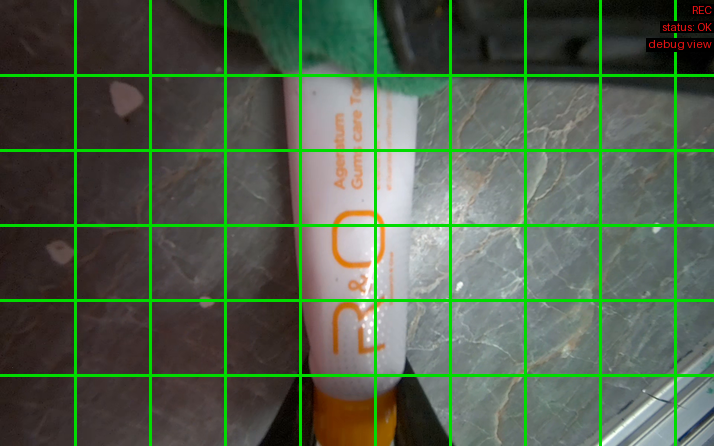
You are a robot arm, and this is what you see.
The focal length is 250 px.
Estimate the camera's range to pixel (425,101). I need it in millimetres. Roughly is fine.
89
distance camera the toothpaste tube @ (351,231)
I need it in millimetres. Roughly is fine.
64
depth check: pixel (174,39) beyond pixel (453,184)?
No.
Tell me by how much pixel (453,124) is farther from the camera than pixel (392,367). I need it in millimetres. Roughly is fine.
22
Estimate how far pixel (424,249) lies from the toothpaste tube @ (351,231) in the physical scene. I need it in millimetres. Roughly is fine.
45
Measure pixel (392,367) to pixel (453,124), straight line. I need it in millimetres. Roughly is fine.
79
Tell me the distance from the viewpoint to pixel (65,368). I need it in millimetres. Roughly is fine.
83
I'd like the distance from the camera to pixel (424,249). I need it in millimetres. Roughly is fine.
98
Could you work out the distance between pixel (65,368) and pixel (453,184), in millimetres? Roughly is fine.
147
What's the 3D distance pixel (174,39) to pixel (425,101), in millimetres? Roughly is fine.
80
